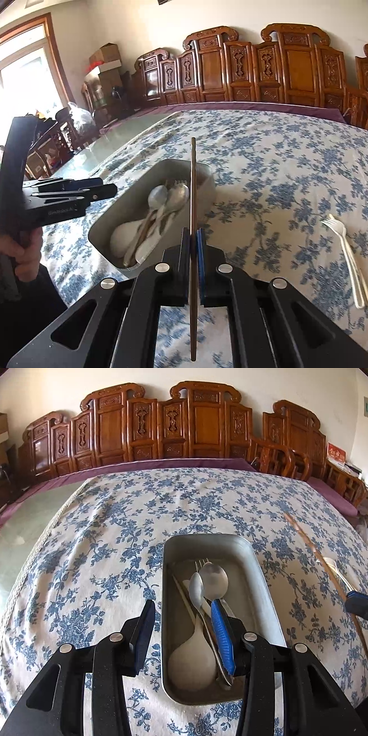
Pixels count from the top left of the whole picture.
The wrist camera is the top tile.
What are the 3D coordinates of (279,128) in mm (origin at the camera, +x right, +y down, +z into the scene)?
(286, -170, 450)

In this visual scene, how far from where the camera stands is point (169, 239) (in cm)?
20.5

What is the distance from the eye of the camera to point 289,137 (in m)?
0.40

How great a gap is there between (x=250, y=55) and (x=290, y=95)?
1.390 feet

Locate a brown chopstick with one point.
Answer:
(193,175)

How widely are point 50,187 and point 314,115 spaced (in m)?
1.15

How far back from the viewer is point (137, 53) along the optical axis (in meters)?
1.54

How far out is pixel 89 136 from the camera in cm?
163.8

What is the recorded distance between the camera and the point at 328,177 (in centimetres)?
25.4

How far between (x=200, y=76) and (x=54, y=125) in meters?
1.24

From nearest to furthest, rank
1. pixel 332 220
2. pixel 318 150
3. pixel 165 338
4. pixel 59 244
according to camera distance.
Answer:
pixel 165 338
pixel 332 220
pixel 59 244
pixel 318 150

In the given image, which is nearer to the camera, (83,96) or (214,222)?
(214,222)

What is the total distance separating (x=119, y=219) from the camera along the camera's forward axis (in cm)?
28.0

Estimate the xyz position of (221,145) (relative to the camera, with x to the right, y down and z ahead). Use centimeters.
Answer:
(9.5, -10.1, 44.0)

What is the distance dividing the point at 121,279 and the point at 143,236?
0.08 metres

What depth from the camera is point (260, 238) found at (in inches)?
8.40

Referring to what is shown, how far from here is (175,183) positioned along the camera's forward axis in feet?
1.13

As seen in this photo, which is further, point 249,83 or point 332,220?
point 249,83
